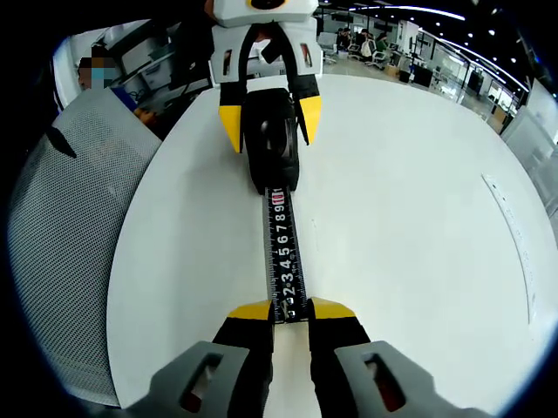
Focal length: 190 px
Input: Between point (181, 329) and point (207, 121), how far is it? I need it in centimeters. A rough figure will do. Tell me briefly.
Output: ~32 centimeters
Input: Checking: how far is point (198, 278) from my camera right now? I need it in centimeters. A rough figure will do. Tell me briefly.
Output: About 14 centimeters.
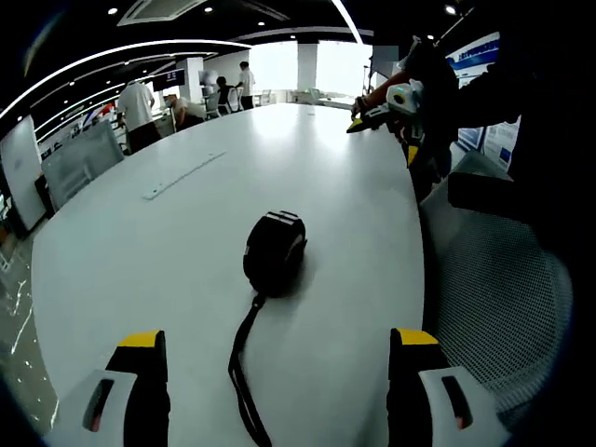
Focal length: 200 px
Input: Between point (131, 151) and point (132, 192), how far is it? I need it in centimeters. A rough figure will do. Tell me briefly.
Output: ~209 centimeters
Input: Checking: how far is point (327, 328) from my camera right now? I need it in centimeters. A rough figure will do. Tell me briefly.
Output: About 20 centimeters.
